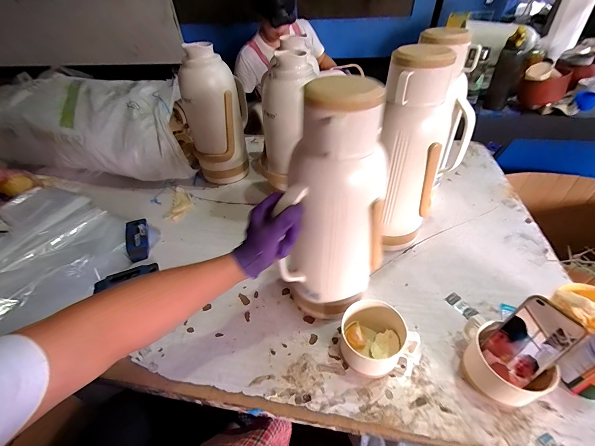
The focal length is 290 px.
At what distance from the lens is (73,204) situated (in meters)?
0.853

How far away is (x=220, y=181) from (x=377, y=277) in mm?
590

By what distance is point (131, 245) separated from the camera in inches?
28.08

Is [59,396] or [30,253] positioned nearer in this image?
[59,396]

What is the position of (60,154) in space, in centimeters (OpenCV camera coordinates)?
(-81.8, -23.7, 99.5)

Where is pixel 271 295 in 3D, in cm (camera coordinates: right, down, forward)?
(-5.7, 15.8, 62.6)

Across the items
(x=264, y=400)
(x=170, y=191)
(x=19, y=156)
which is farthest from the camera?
(x=19, y=156)

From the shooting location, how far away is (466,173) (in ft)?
3.076

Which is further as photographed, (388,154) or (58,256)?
(58,256)

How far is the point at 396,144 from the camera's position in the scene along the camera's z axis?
533 mm

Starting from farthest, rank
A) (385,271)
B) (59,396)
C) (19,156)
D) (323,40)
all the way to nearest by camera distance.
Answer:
(323,40)
(19,156)
(385,271)
(59,396)

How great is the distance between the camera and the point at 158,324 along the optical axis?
379mm

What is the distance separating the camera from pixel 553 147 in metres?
1.077

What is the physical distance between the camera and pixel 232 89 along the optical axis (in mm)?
815

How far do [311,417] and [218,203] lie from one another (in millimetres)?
606

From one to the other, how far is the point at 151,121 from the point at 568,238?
165.4 centimetres

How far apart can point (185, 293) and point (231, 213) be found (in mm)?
463

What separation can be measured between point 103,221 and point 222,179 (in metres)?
0.357

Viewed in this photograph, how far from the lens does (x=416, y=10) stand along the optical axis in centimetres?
143.5

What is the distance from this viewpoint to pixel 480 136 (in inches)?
43.30

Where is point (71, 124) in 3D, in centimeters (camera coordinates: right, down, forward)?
(-71.5, -31.1, 90.9)

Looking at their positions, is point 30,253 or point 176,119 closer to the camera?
point 30,253

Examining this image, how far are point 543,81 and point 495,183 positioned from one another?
445mm
